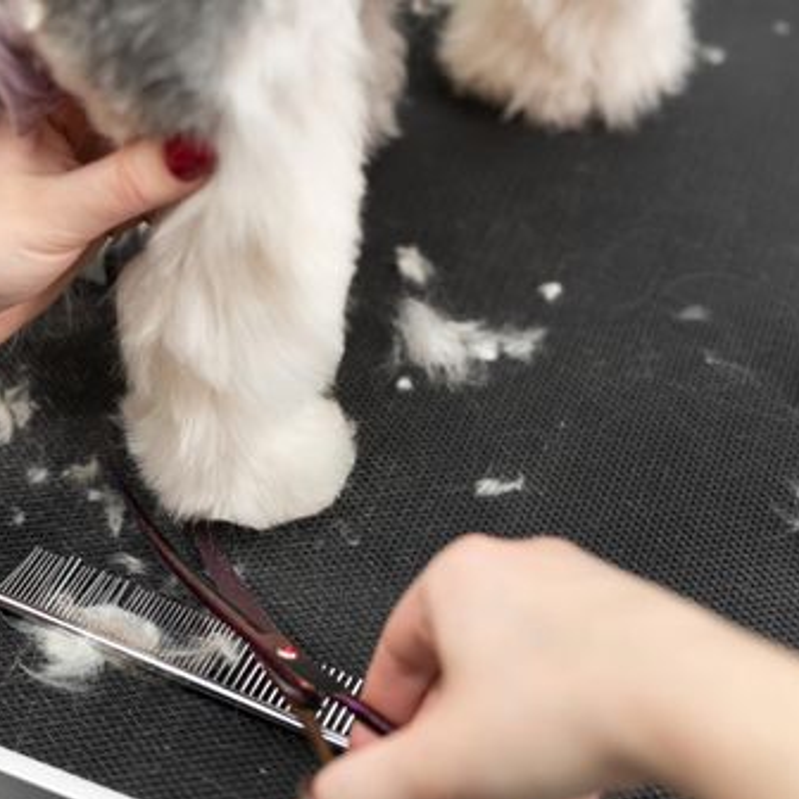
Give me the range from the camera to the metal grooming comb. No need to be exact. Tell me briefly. About 66 centimeters.
